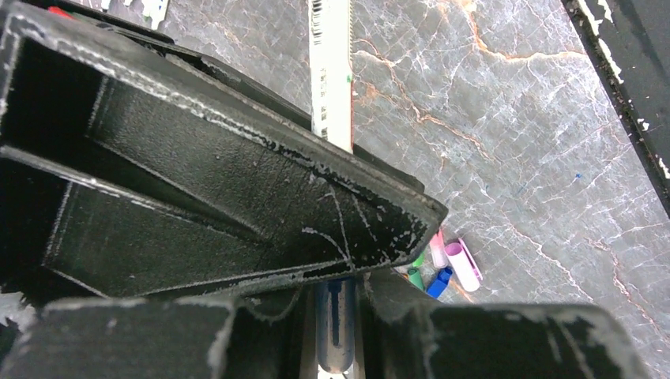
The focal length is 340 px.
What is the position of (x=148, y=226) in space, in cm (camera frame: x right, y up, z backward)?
(-4.3, -0.8, -7.6)

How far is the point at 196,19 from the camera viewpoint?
33.0 centimetres

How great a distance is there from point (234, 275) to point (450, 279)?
0.281 metres

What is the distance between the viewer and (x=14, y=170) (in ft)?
0.207

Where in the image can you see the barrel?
[335,332]

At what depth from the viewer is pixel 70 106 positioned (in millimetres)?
64

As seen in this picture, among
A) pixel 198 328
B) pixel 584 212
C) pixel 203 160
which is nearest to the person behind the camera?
pixel 198 328

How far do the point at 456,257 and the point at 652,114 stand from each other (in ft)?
0.524

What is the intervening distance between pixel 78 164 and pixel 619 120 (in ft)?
0.897

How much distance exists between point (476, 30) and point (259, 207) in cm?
21.9

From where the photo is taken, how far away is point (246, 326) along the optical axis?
3.5 centimetres

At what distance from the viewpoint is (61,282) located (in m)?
0.080

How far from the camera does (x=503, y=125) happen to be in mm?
246

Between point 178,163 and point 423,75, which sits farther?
point 423,75

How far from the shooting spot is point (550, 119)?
0.755ft

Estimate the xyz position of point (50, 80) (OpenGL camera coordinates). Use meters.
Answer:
(-0.050, 0.019, -0.059)

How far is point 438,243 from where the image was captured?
304 mm

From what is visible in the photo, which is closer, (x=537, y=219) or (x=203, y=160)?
(x=203, y=160)
